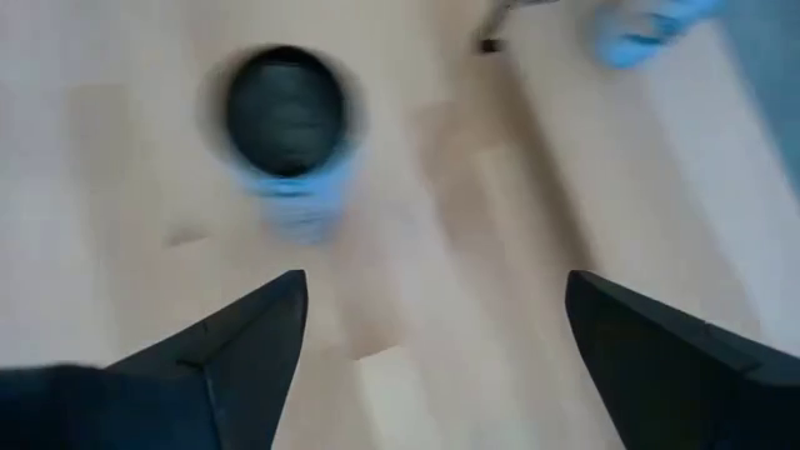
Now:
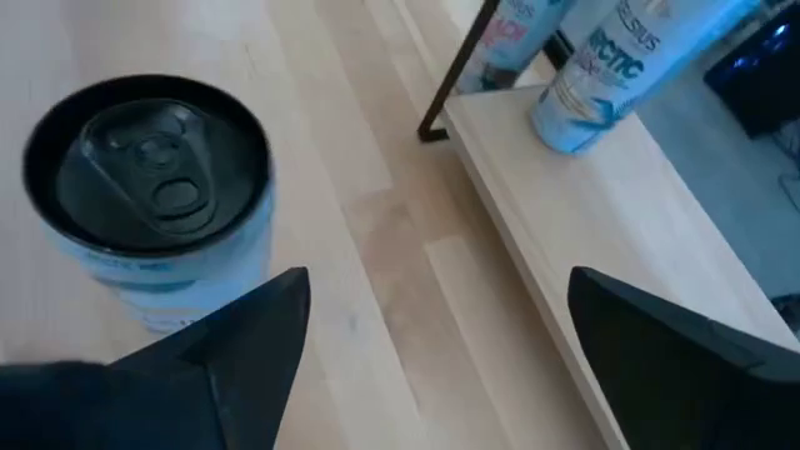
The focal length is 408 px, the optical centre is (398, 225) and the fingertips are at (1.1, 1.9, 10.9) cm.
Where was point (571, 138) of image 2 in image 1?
[628, 53]
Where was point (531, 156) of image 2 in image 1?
[585, 71]
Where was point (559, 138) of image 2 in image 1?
[615, 52]
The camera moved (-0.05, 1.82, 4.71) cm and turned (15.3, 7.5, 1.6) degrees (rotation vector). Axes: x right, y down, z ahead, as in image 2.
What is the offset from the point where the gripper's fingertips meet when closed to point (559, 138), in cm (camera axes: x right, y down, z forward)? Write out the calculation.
Match in image 1: (615, 52)
Lens distortion: small
With the camera's turn undone = (615, 52) rotated by (-15.3, -7.5, -1.6) degrees = (535, 171)
Disparity in y = 171 − 138 = 33 px
Pixels from centre = 171 − 225 = -54 px
Depth = (focal length × move down − pixels from centre × move ahead) / disparity = (408 × 1.82 − (-54) × 4.71) / 33 = (742.56 − (-254.34)) / 33 = 996.9 / 33 = 30.2 cm
Right of the camera = (x − centre x) × depth / focal length = (559 − 398) × 30.2 / 408 = 11.9 cm
Down from the camera = (y − centre y) × depth / focal length = (138 − 225) × 30.2 / 408 = -6.4 cm
Offset = (right, down, depth) − fingertips = (11.9, -6.4, 30.2) − (1.1, 1.9, 10.9) = (10.8, -8.3, 19.3) cm
Would closing now pinch that exact spot? no
